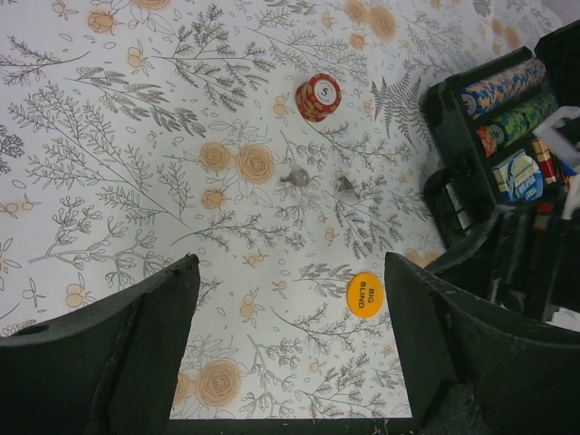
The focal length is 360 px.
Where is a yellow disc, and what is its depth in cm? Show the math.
Location: (365, 294)
Endpoints: (365, 273), (365, 317)
Size in pixels = 317 - 273 = 44 px
True size ≈ 4.8 cm
Depth = focal length * true size / size in pixels = 360 * 4.8 / 44 = 39.3 cm
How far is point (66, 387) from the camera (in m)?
0.063
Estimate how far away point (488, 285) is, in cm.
24.0
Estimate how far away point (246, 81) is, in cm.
35.0
